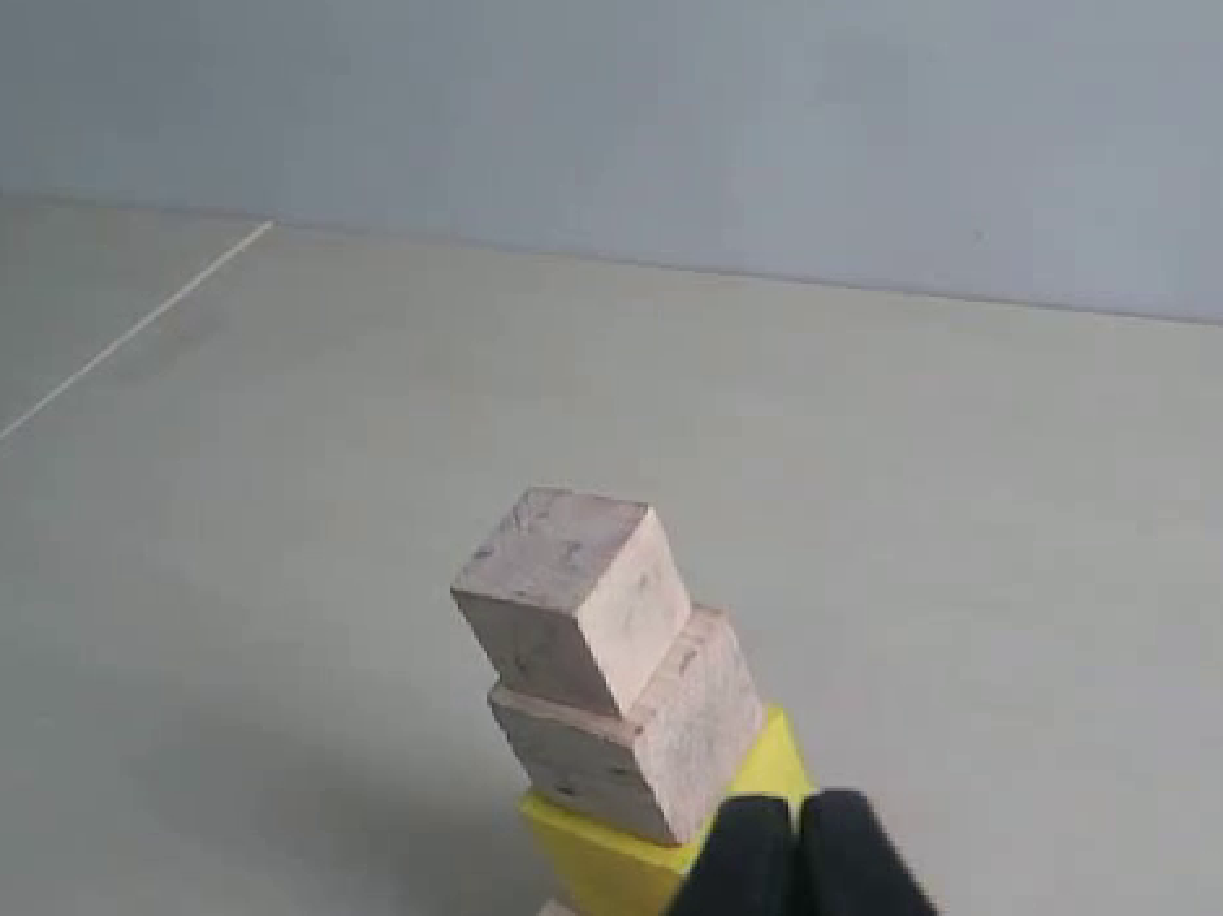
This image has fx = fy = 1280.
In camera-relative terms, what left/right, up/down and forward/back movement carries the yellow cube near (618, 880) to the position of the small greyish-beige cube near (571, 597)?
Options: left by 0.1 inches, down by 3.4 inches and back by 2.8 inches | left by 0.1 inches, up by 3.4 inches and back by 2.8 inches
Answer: left by 0.1 inches, up by 3.4 inches and back by 2.8 inches
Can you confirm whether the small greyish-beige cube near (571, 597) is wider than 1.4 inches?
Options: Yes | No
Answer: Yes
